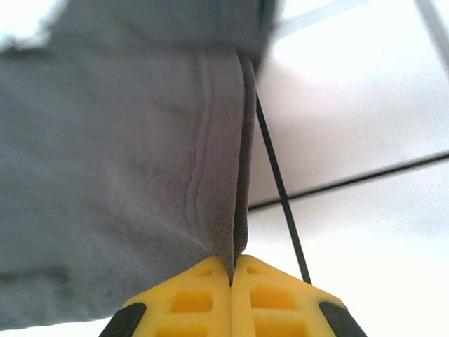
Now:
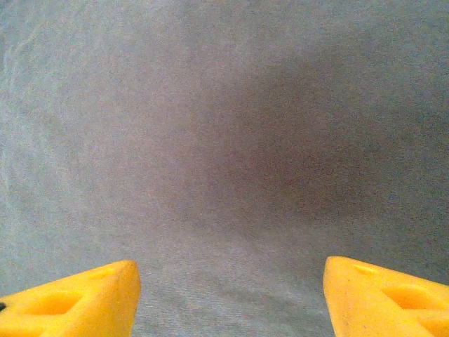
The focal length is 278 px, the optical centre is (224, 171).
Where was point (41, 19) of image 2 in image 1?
out of view
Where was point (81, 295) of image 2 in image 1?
on the gripper
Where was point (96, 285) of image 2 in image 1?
on the gripper
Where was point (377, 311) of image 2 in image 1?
on the gripper
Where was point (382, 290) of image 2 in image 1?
on the gripper
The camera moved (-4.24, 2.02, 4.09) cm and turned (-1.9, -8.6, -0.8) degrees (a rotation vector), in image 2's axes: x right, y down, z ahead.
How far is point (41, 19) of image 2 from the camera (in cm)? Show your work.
Same point in image 1: out of view, so can't triangulate
Depth ≈ 26.7 cm
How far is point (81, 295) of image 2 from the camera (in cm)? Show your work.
Same point in image 1: it moves with the camera, so can't triangulate
Depth ≈ 6.8 cm
